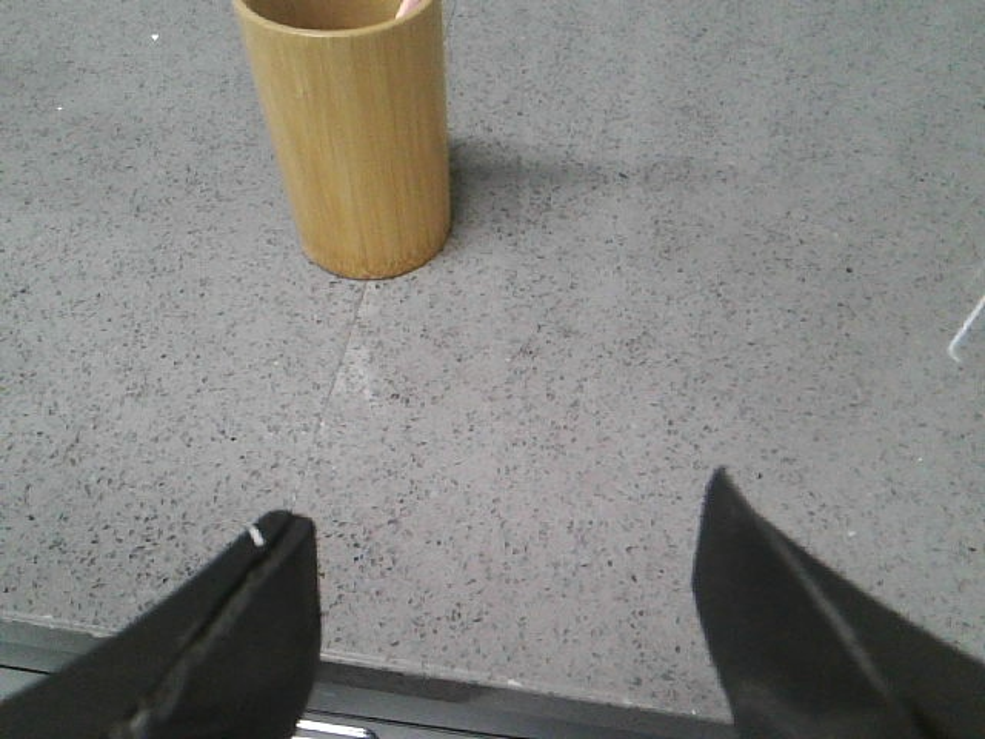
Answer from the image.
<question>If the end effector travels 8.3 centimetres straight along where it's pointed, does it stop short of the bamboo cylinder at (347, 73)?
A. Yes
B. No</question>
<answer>A</answer>
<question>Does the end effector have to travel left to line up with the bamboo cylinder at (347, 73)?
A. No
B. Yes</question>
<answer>B</answer>
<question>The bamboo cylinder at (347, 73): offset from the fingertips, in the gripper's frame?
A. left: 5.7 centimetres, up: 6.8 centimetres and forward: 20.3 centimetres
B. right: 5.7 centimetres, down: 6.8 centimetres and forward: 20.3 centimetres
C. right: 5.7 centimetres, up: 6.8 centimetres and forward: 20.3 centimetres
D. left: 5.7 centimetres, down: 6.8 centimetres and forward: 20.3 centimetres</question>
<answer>A</answer>
